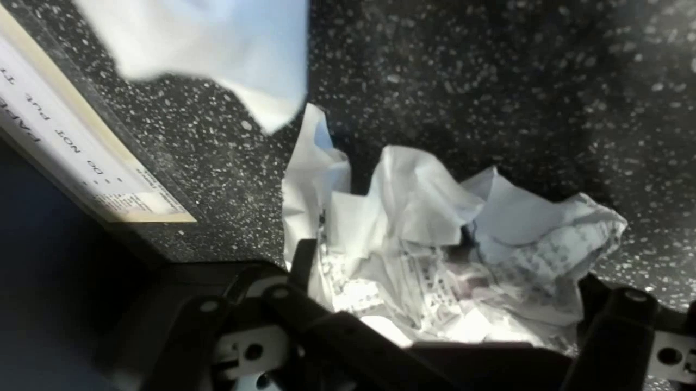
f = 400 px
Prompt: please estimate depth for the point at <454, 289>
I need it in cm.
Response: 14.7 centimeters

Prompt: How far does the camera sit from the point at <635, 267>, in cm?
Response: 14.7 centimeters

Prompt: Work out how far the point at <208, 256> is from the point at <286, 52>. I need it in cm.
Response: 20.5 centimeters

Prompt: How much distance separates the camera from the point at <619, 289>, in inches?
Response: 4.7 inches

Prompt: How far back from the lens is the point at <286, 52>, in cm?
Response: 14.1 centimeters

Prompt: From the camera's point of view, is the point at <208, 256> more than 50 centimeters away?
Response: no

